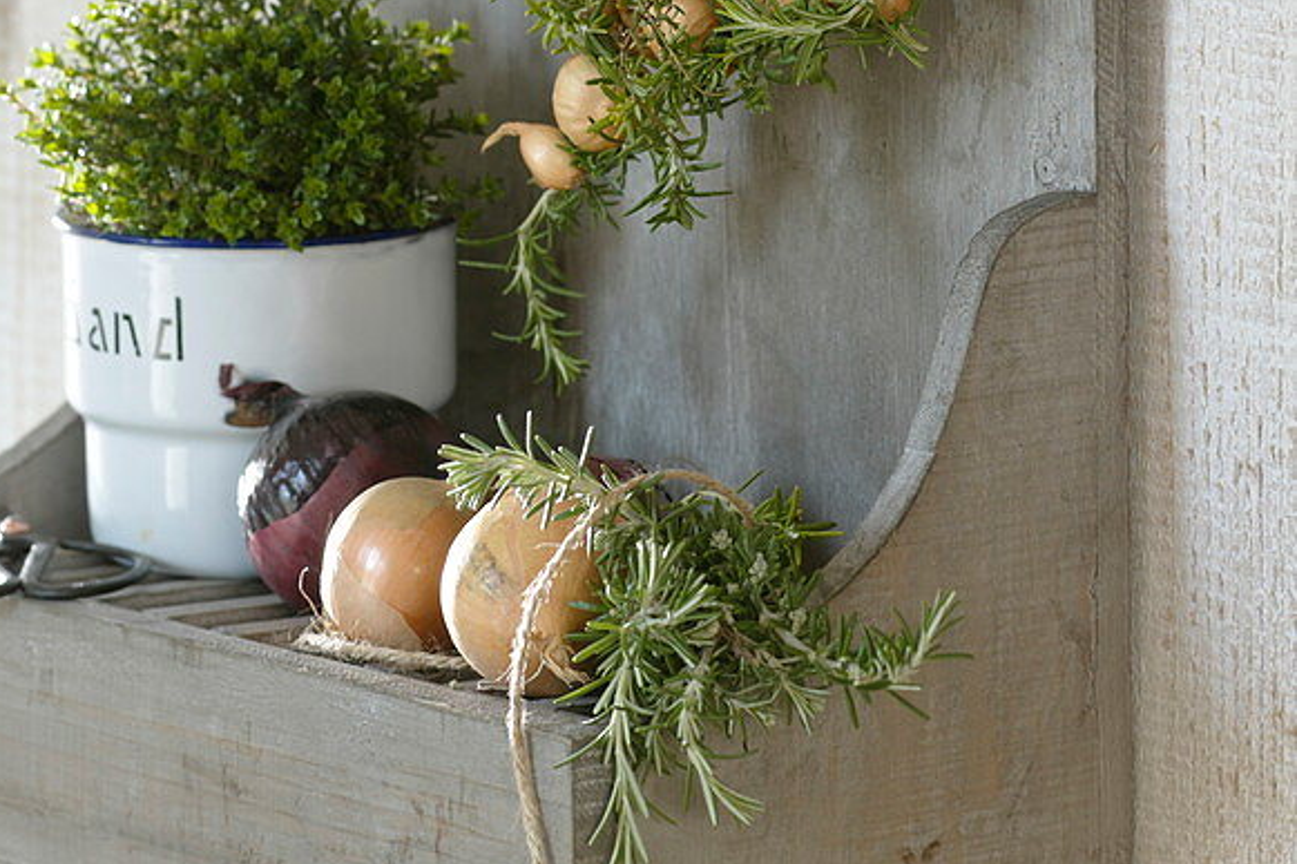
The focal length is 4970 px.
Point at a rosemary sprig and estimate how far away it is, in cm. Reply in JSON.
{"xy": [690, 630], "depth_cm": 168.0}
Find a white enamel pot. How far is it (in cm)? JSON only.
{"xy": [248, 329], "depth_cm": 190.2}
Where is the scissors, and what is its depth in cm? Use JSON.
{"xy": [16, 568], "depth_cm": 189.8}
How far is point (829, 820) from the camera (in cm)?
172.4
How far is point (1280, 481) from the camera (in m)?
1.769
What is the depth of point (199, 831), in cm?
180.8
